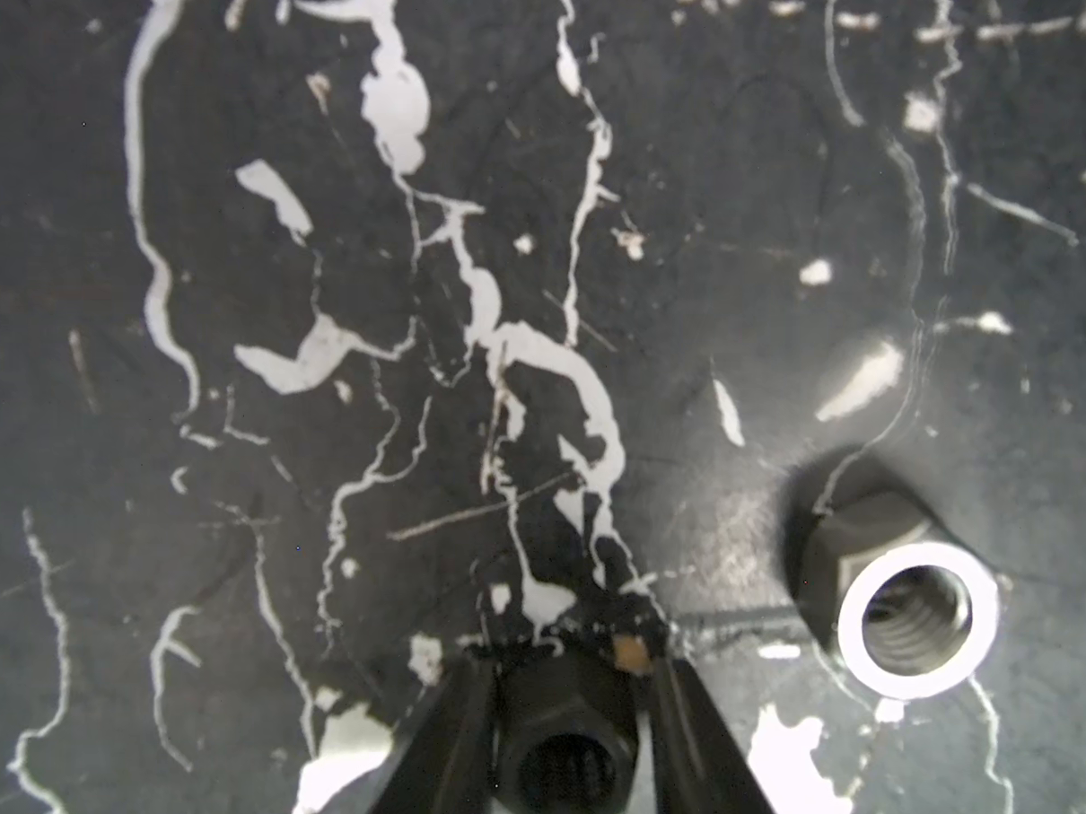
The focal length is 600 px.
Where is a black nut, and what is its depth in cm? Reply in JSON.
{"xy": [565, 721], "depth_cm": 8.5}
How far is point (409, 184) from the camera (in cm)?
7.9
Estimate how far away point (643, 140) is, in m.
0.079
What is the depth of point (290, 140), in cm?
7.7
